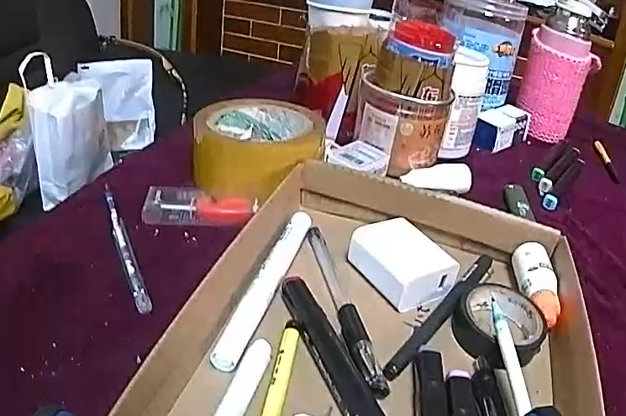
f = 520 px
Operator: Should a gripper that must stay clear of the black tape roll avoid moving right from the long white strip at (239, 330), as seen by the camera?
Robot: yes
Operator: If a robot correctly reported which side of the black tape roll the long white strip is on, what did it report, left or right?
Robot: left
